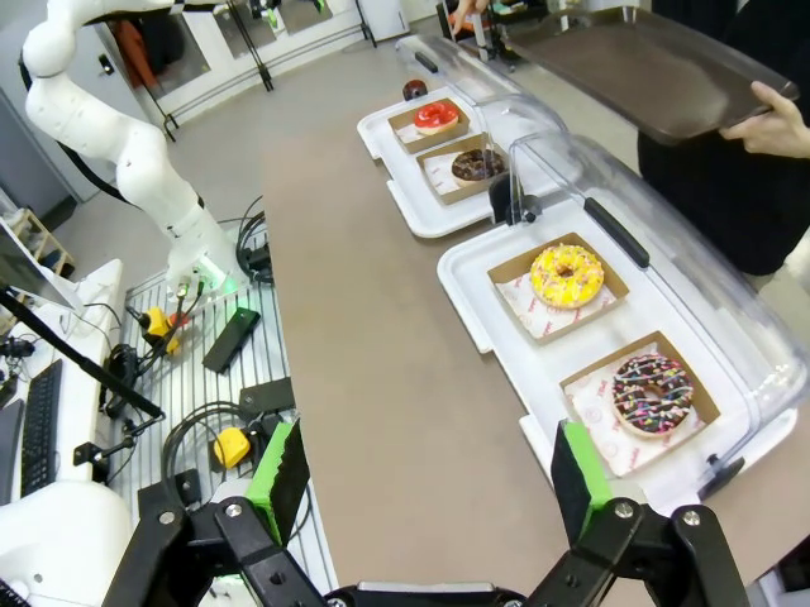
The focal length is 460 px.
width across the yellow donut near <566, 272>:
96 mm.
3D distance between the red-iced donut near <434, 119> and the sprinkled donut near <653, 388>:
671 mm.
